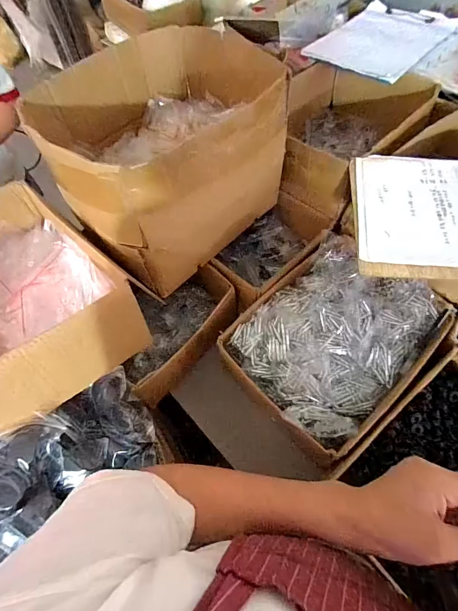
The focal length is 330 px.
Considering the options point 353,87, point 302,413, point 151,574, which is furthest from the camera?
point 353,87

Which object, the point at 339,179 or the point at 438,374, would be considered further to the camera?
the point at 339,179

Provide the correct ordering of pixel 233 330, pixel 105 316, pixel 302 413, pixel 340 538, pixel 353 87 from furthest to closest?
pixel 353 87 > pixel 233 330 > pixel 302 413 > pixel 105 316 > pixel 340 538

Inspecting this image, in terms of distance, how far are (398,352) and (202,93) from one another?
57.3cm

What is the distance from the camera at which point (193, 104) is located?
0.607 metres

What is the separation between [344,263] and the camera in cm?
60.3

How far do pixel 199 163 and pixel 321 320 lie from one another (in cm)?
30.3

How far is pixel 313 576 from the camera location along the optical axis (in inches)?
9.27

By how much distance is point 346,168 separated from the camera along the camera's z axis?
22.23 inches

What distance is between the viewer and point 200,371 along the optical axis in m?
0.640

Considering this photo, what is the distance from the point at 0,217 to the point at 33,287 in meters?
0.168

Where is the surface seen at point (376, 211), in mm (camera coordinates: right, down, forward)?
(216, -137, 489)

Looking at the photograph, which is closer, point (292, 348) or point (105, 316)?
point (105, 316)

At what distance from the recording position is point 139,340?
510 millimetres

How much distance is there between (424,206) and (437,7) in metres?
0.653

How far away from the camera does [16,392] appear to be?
40.3 cm

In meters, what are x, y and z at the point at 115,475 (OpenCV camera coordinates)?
(-0.112, 0.168, 0.331)

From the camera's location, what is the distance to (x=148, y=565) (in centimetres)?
20.5

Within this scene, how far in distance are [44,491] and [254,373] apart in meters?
0.324

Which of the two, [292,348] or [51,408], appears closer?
[51,408]

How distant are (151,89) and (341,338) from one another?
0.544 m

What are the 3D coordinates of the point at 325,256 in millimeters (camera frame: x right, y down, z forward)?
(179, -91, 617)

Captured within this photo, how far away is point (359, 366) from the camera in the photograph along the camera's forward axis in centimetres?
52.2
